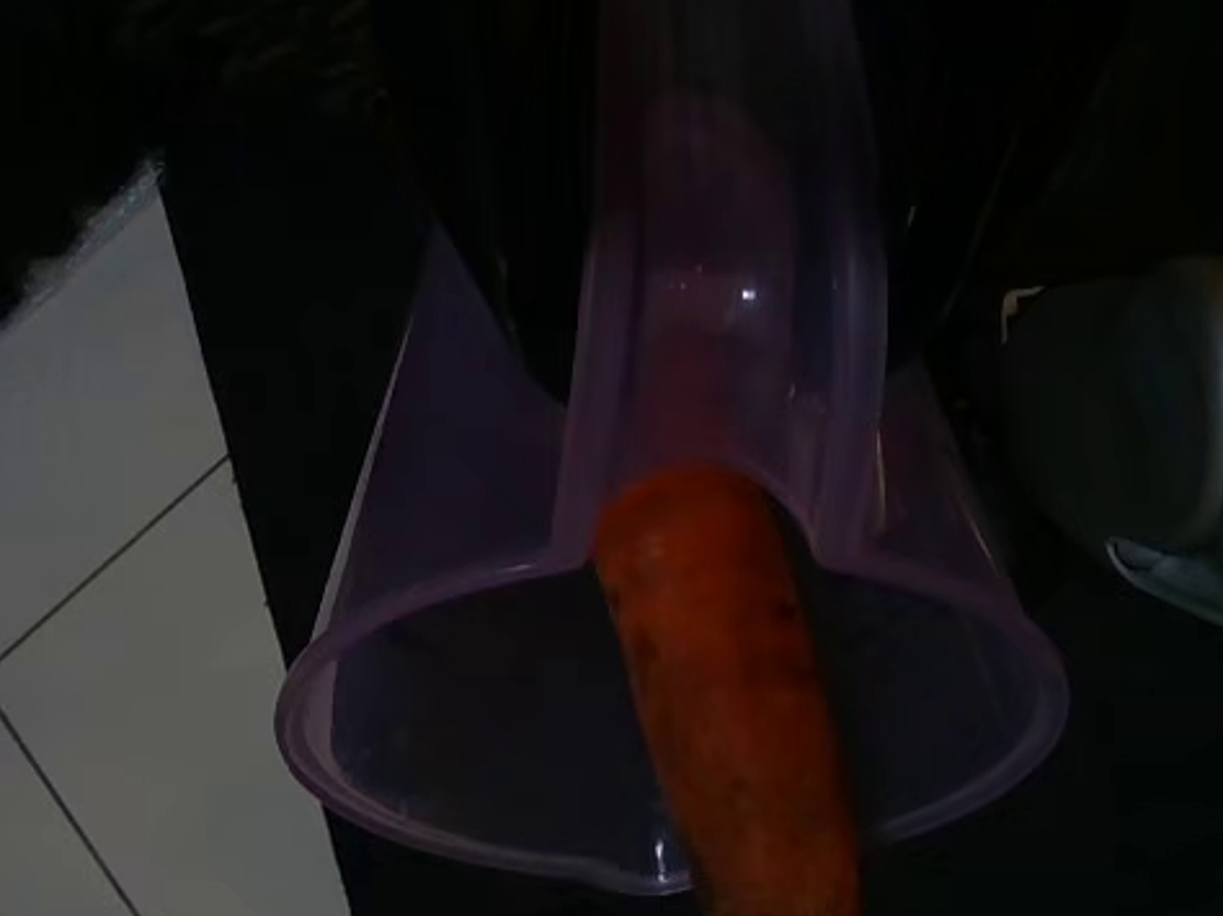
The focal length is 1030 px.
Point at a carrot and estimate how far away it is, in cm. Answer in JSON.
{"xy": [726, 597], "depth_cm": 9.2}
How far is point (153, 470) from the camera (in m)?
0.710
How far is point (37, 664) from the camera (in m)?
0.711
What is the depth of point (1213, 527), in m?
0.258
